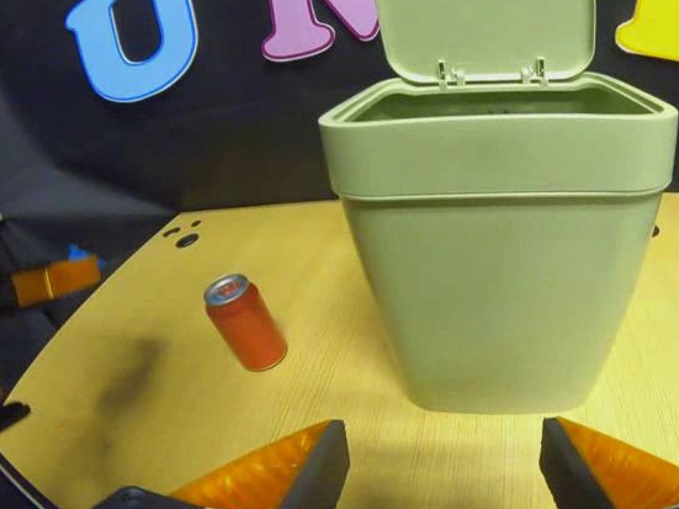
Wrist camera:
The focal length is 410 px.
How far apart are the pop can @ (245, 322) and the spot at (128, 260) in real space, point to point, in centimetres? Answer in a sentence.
=> The estimated distance from the spot at (128, 260) to the pop can @ (245, 322) is 59.3 cm.
Are the camera and the pop can @ (245, 322) more than 60 cm apart?
=> No
Report the depth value at the open-lidded garbage bin @ (500, 300). (Unit: centimetres) Answer in a sentence.
=> By my estimate, the open-lidded garbage bin @ (500, 300) is 23.3 cm from the camera.
From the camera's point of view, is the spot at (210, 64) more than 81 cm away?
=> No
So how far away from us is the spot at (128, 260) in this picture, in centimetres? Answer in a sentence.
=> The distance from the camera to the spot at (128, 260) comes out to 84.5 cm.
